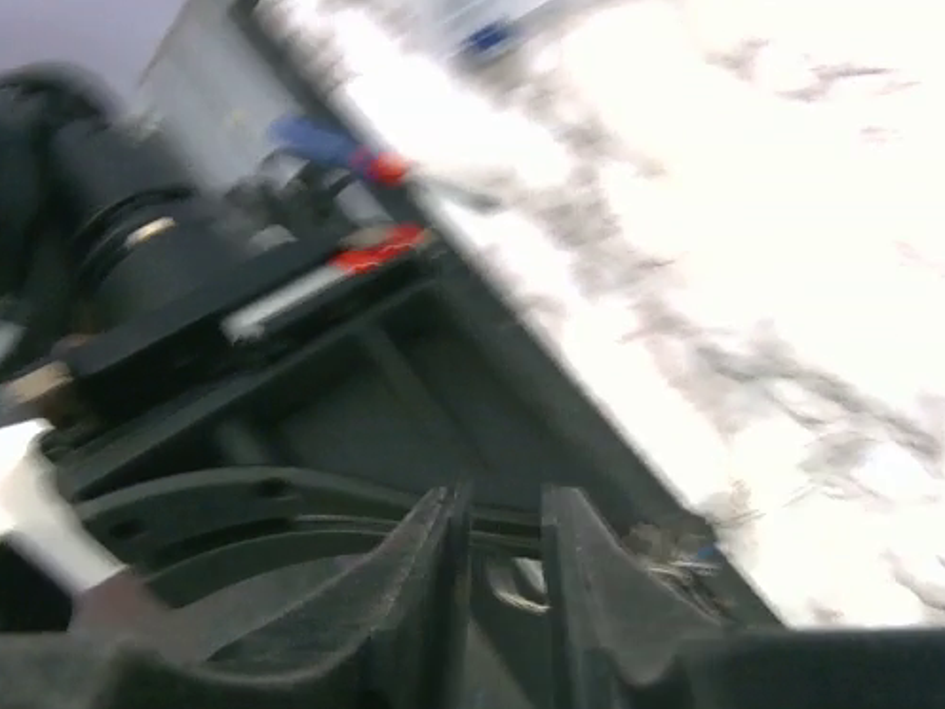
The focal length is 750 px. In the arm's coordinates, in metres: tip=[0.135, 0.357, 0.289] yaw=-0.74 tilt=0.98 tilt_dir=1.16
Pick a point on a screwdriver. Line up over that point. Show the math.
Screwdriver: at (305, 137)
Spot straight below the gripper: (758, 460)
Gap right in the picture: about -0.290 m
Gap up in the picture: about 0.223 m
Picture right, in the arm's axes = (cos(yaw), sin(yaw)) = (cos(-0.74), sin(-0.74)) = (0.738, -0.674)
Picture up, in the arm's axes = (-sin(yaw), cos(yaw)) = (0.674, 0.738)
Move = gap right * picture right + gap up * picture up = -0.290 * (0.738, -0.674) + 0.223 * (0.674, 0.738) = (-0.064, 0.360) m
Goal = tip + move = (0.135, 0.357) + (-0.064, 0.360) = (0.071, 0.717) m
Length of the move = sqrt((-0.064)^2 + 0.360^2) = 0.366 m
Lined up before the move (within 0.02 m)? 0.366 >= 0.02, so no
